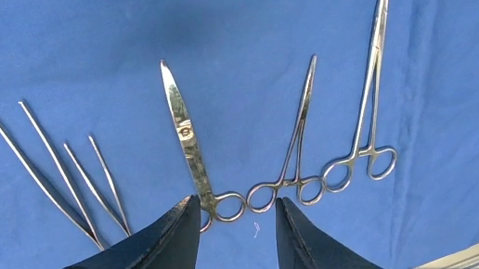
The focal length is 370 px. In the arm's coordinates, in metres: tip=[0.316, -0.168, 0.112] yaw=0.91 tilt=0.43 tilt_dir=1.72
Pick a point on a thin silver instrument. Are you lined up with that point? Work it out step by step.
Thin silver instrument: at (302, 183)
Spot straight below the gripper: (199, 109)
Error right in the picture ≈ 0.076 m
Error up in the picture ≈ -0.073 m
Picture right, in the arm's axes = (cos(yaw), sin(yaw)) = (cos(0.91), sin(0.91)) = (0.614, 0.790)
Picture up, in the arm's axes = (-sin(yaw), cos(yaw)) = (-0.790, 0.614)
Move = error right × picture right + error up × picture up = 0.076 × (0.614, 0.790) + (-0.073) × (-0.790, 0.614) = (0.104, 0.015) m
New position = tip + move = (0.316, -0.168) + (0.104, 0.015) = (0.420, -0.153) m
Distance to move = √(0.104² + 0.015²) = 0.105 m
Lined up (within 0.02 m)? 0.105 ≥ 0.02, so no
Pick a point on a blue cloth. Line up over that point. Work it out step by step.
Blue cloth: at (69, 20)
Spot straight below the gripper: (199, 109)
Error right in the picture ≈ -0.060 m
Error up in the picture ≈ 0.058 m
Picture right, in the arm's axes = (cos(yaw), sin(yaw)) = (cos(0.91), sin(0.91)) = (0.614, 0.790)
Picture up, in the arm's axes = (-sin(yaw), cos(yaw)) = (-0.790, 0.614)
Move = error right × picture right + error up × picture up = -0.060 × (0.614, 0.790) + 0.058 × (-0.790, 0.614) = (-0.083, -0.012) m
New position = tip + move = (0.316, -0.168) + (-0.083, -0.012) = (0.233, -0.180) m
Distance to move = √((-0.083)² + (-0.012)²) = 0.084 m
Lined up before moving (within 0.02 m)? 0.084 ≥ 0.02, so no
